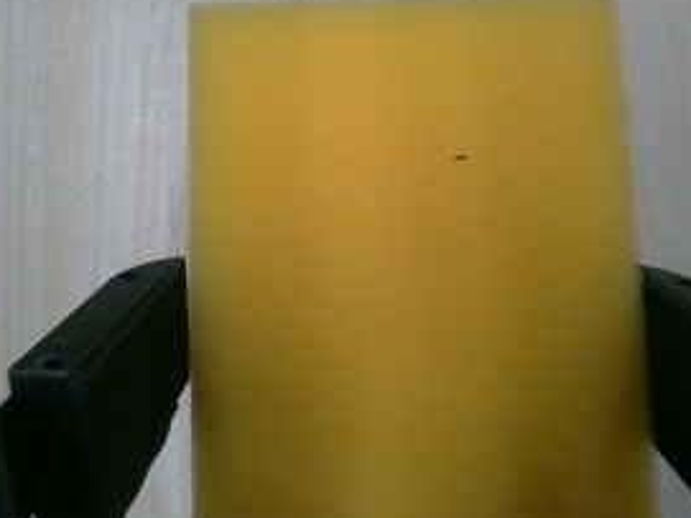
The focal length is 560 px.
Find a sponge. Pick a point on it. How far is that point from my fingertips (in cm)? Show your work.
Where the fingertips would meet: at (387, 279), depth: about 11.2 cm
Sponge: at (421, 422), depth: about 7.2 cm
Ahead = object depth - fingertip depth = 7.2 - 11.2 = -4.0 cm
Right of the fingertips: about 0.1 cm
Down from the fingertips: about 1.6 cm
Straight-line distance = sqrt(ahead^2 + right^2 + down^2) = sqrt((-4.0)^2 + 0.1^2 + 1.6^2) = 4.3 cm
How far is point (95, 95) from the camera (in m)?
0.12
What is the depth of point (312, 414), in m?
0.07
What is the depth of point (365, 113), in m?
0.08
